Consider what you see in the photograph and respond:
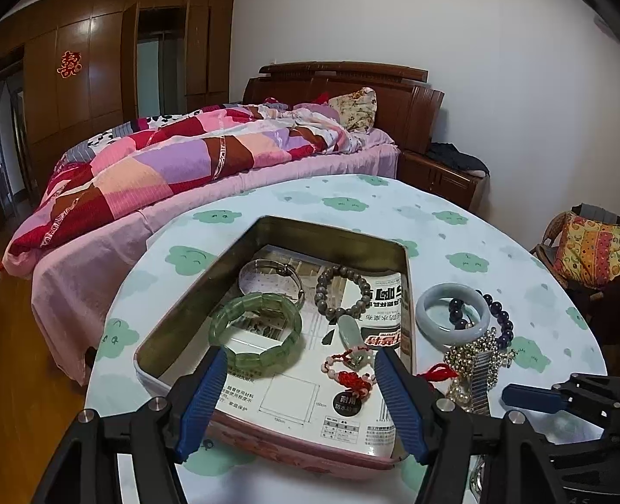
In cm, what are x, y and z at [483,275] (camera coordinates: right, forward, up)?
(22.5, 29.2, -2.4)

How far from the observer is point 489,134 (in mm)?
1372

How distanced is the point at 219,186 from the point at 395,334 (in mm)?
805

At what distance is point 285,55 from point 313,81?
699 millimetres

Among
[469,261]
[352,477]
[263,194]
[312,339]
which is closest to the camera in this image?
[352,477]

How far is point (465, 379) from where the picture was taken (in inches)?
6.36

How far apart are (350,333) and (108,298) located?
753 millimetres

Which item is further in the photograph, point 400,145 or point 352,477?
point 400,145

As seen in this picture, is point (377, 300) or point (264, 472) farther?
point (377, 300)

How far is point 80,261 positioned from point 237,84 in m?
3.245

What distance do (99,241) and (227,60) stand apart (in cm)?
338.7

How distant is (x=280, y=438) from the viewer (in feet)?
0.305

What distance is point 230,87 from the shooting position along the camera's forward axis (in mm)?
2991

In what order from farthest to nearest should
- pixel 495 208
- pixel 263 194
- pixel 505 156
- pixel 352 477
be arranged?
pixel 495 208, pixel 505 156, pixel 263 194, pixel 352 477

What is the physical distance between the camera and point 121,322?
18.0 centimetres

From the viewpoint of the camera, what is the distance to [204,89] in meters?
2.722

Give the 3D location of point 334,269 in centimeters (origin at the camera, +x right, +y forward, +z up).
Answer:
(2.4, 26.6, -1.7)

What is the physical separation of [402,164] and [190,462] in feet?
5.735

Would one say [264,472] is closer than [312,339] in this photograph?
Yes

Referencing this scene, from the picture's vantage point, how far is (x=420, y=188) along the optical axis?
1.549 metres

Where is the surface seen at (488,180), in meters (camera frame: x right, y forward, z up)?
(1.237, 1.512, 0.532)

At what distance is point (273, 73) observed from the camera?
228.2 cm

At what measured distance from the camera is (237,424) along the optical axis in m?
0.098
